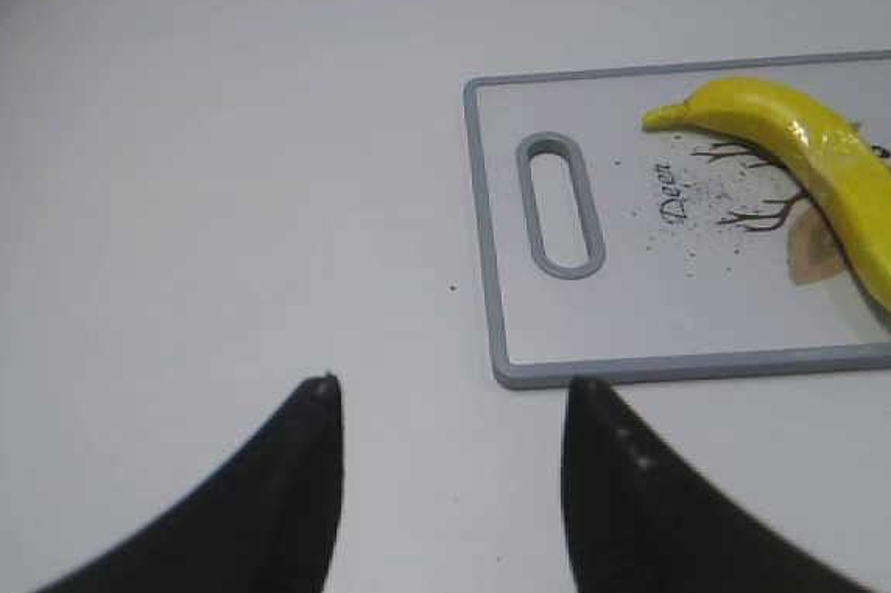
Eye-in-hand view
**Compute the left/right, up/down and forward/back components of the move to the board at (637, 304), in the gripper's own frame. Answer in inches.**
3.9 inches right; 4.0 inches down; 10.1 inches forward.

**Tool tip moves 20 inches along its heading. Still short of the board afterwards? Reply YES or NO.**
NO.

